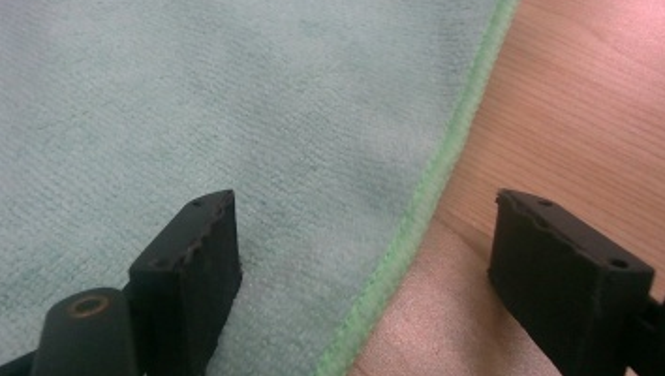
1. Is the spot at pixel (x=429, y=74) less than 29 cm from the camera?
yes
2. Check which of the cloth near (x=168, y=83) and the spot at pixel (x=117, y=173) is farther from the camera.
It's the cloth near (x=168, y=83).
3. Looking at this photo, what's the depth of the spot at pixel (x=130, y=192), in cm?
I'd say 10.8 cm.
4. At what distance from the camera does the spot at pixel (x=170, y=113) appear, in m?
That's 0.127 m.
